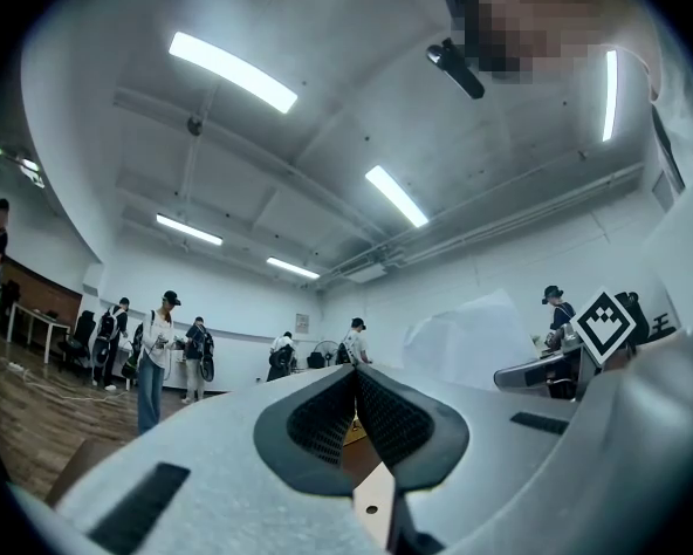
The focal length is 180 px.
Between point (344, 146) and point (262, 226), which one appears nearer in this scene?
point (344, 146)

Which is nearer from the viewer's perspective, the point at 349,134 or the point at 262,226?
the point at 349,134

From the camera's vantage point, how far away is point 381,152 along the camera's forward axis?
2211 millimetres

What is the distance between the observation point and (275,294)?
4550mm

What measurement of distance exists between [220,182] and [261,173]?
893mm

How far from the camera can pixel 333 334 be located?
4779mm

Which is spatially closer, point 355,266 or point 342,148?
point 342,148

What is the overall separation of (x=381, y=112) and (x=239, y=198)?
256.8cm

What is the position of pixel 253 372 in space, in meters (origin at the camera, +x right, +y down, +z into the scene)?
(-2.193, 2.243, 3.609)

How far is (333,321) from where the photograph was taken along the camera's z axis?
4928 mm

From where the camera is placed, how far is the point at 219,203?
267.2 cm

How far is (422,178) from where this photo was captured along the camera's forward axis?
256.9 centimetres

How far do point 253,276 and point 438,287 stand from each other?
4.301 m

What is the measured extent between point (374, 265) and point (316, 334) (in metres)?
2.819

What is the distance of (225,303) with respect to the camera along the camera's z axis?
3.623 meters

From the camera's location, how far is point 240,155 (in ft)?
6.148

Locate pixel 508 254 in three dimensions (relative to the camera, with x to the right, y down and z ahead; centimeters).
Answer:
(278.2, -39.3, 238.3)

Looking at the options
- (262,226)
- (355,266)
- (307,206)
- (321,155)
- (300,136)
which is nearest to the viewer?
(300,136)

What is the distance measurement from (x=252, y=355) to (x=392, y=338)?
10.686 feet

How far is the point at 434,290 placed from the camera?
10.561 ft

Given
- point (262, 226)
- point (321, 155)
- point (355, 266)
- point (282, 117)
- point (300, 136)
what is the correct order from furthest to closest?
1. point (355, 266)
2. point (262, 226)
3. point (321, 155)
4. point (300, 136)
5. point (282, 117)

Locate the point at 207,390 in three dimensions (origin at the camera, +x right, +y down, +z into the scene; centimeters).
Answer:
(-292.1, 237.1, 279.9)

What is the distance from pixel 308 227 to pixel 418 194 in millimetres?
2185
